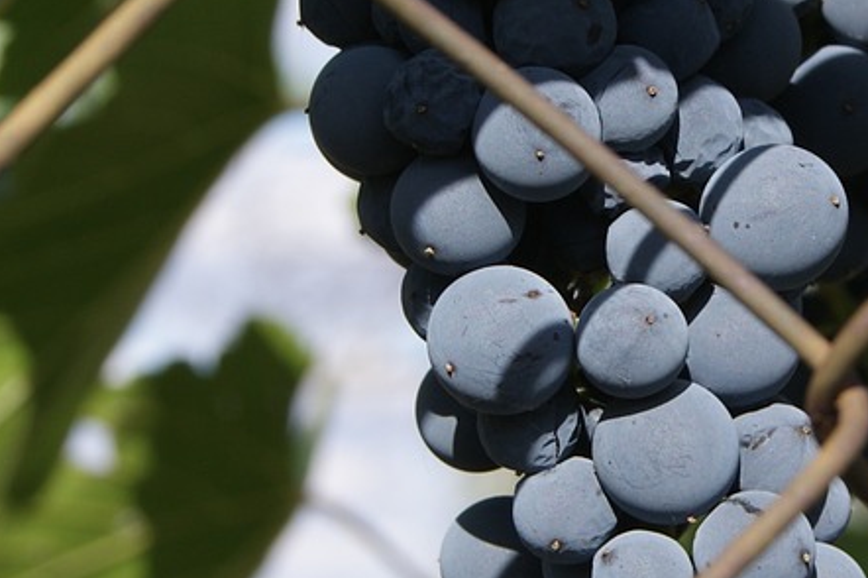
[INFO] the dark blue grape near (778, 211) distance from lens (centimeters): 23.1
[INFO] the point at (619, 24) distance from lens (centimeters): 23.8
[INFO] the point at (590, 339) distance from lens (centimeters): 22.5
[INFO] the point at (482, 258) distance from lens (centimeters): 23.2
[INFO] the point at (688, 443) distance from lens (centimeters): 22.6
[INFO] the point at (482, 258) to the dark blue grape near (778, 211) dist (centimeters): 2.7
